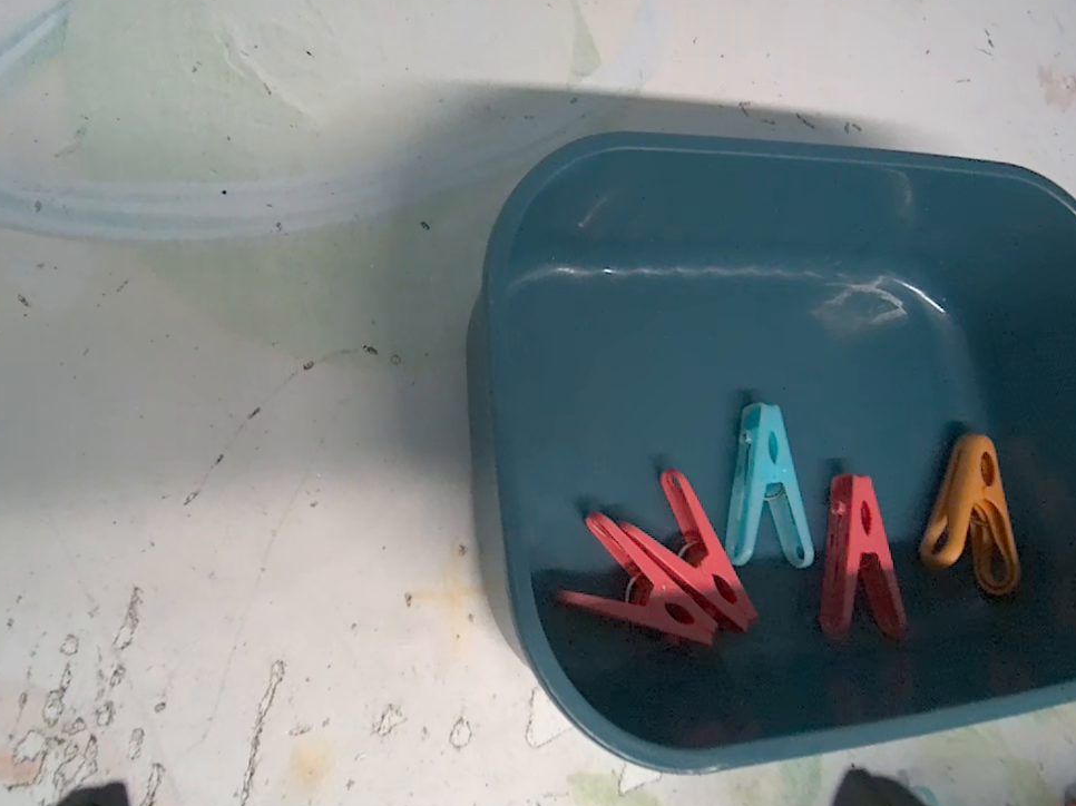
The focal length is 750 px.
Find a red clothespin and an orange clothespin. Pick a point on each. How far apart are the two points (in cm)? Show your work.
Red clothespin: pixel (856, 560), depth ≈ 27.3 cm
Orange clothespin: pixel (967, 519), depth ≈ 28.8 cm
Difference in the image plane ≈ 5.2 cm
Depth difference = 28.8 − 27.3 = 1.5 cm
Distance = √(difference in the image plane² + depth difference²) = √(5.2² + 1.5²) = 5.4 cm
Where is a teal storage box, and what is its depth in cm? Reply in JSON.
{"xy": [886, 291], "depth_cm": 31.7}
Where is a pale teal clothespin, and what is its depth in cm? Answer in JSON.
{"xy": [766, 485], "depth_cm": 28.0}
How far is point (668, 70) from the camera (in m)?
0.314
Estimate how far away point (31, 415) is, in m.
0.222
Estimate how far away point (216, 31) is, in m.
0.262
